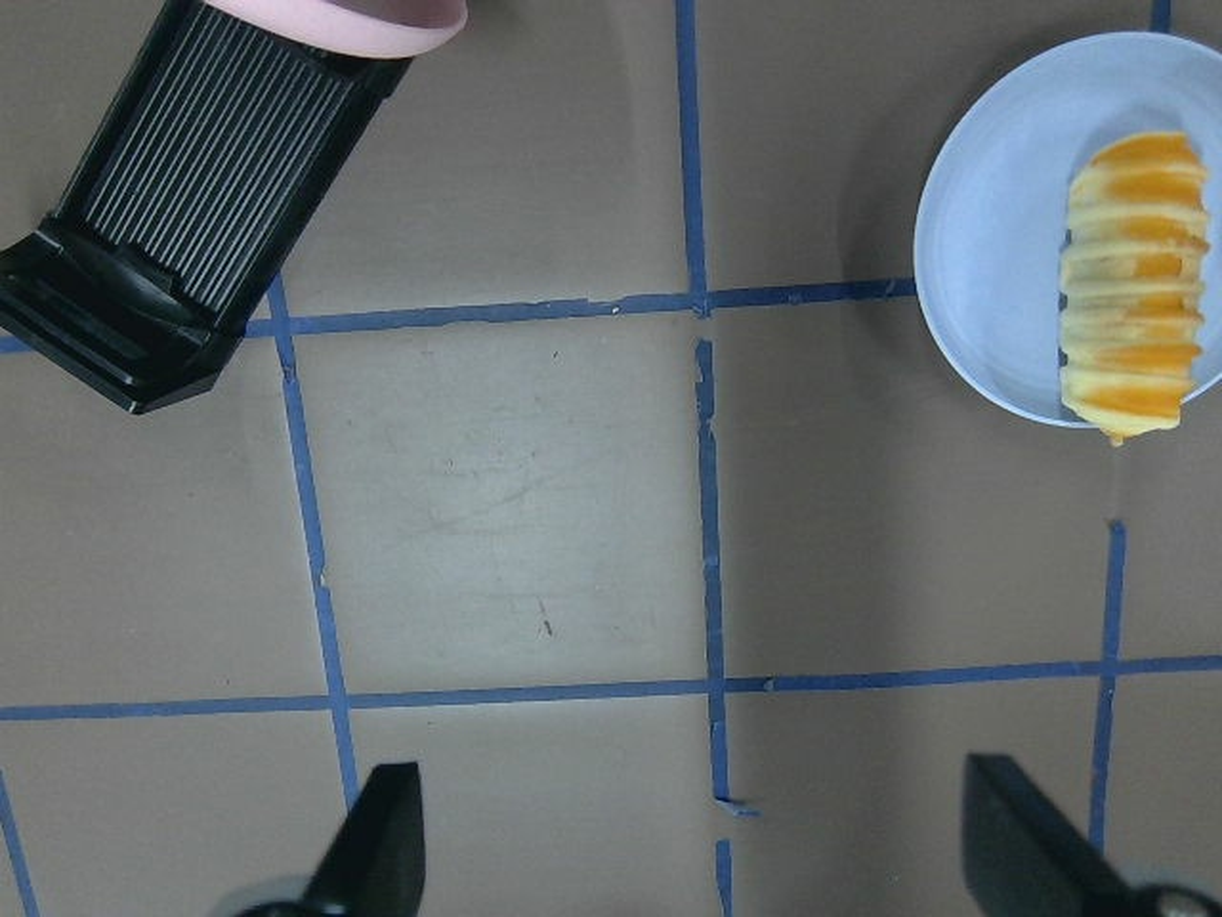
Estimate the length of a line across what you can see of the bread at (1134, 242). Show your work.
Actual span ≈ 15.0 cm
Edges: (1134, 134), (1134, 436)
Span in pixels = 436 - 134 = 302 px
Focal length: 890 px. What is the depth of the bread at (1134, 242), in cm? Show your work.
Depth = focal length × actual span / span in pixels = 890 × 15.0 / 302 = 44.2 cm
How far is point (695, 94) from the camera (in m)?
0.47
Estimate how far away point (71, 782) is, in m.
0.59
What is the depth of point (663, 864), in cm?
58.8
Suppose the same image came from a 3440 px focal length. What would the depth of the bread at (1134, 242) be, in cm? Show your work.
Depth = focal length × actual span / span in pixels = 3440 × 15.0 / 302 = 170.9 cm
